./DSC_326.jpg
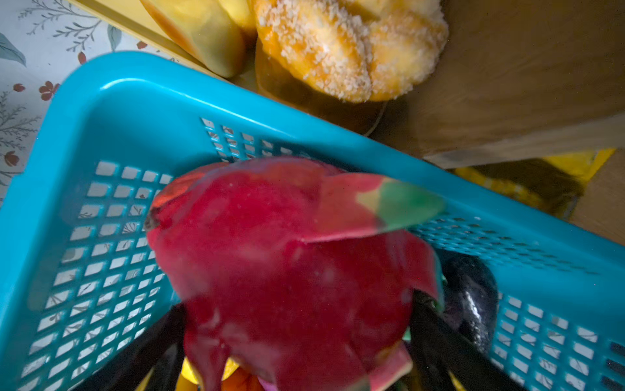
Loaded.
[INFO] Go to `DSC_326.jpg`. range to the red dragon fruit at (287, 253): 6.7 cm
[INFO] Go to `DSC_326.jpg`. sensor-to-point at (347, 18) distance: 11.0 cm
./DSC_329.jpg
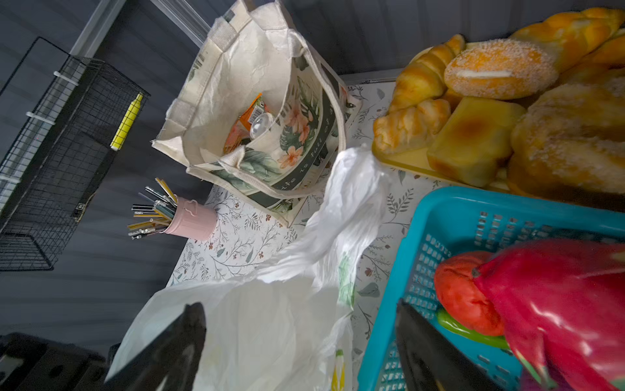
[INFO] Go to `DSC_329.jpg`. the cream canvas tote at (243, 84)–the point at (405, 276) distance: 40.8 cm
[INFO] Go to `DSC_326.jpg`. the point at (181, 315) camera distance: 8.4 cm
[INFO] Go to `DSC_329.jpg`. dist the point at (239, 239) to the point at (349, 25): 49.1 cm
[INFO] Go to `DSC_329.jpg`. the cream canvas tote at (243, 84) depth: 42.9 cm
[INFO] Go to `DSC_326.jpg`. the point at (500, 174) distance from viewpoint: 18.2 cm
